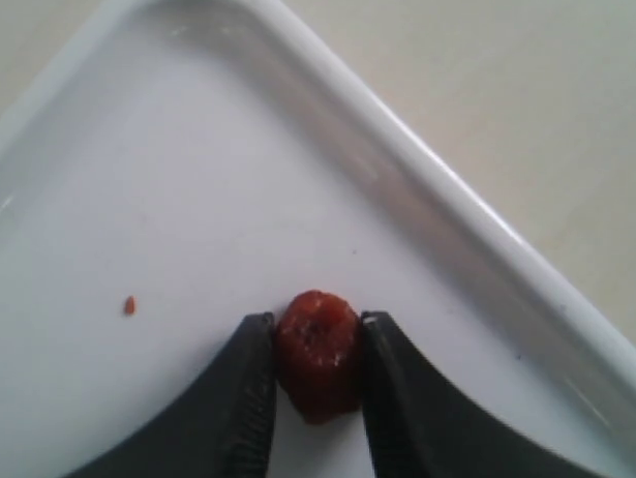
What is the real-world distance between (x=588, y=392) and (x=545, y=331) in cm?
1.8

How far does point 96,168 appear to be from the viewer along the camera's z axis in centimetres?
13.1

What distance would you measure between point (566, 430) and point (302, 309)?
0.07m

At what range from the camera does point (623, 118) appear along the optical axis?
0.12 metres

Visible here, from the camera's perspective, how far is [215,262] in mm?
131

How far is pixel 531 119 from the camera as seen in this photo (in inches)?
4.78

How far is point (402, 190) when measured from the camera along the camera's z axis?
0.401 feet

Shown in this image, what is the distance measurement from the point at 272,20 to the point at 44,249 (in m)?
0.08

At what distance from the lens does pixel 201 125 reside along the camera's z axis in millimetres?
127

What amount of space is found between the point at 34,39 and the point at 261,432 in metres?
0.11

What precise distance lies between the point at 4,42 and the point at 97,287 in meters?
0.07

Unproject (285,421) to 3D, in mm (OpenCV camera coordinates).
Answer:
(-8, 47, 134)

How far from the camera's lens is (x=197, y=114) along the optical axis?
0.416ft

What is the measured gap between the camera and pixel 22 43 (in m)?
0.13

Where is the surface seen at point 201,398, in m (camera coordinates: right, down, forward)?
(-0.018, 0.025, 0.082)

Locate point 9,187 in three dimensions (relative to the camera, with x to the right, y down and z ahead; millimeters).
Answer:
(-80, -13, 132)

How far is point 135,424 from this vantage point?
0.14 meters
